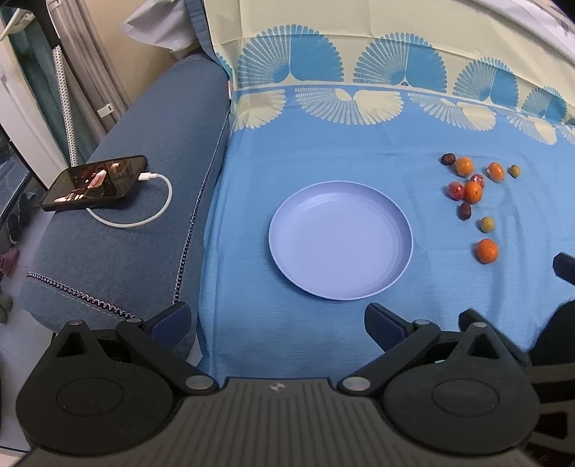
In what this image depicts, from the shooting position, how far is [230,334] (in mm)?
311

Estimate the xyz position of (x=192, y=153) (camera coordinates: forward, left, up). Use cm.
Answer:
(39.1, 13.9, 13.7)

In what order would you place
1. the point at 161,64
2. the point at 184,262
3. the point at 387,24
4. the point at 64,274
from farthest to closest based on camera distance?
1. the point at 161,64
2. the point at 387,24
3. the point at 184,262
4. the point at 64,274

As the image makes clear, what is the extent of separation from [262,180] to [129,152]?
233mm

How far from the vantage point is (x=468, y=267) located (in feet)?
1.033

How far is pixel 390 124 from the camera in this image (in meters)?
0.519

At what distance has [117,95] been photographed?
746 millimetres

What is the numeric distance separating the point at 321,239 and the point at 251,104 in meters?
0.432

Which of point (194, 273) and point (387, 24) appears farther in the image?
point (387, 24)

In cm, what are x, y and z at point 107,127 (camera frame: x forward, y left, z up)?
(67.5, 55.7, 36.5)

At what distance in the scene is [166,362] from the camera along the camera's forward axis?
0.067 meters

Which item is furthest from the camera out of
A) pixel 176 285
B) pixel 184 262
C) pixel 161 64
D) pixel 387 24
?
pixel 161 64

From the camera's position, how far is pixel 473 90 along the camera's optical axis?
0.526 m

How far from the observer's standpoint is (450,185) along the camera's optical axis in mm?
384

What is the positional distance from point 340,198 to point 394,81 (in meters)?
0.432

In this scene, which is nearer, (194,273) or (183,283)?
(183,283)

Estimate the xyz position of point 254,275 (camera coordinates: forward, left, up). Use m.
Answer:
(0.356, 0.033, -0.048)

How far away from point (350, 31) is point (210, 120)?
1.339ft

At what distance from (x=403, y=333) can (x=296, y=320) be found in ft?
0.757

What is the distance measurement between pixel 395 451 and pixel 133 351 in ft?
0.260

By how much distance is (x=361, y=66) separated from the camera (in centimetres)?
54.3

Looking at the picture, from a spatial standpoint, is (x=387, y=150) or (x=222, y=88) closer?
(x=387, y=150)

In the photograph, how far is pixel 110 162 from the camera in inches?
11.21
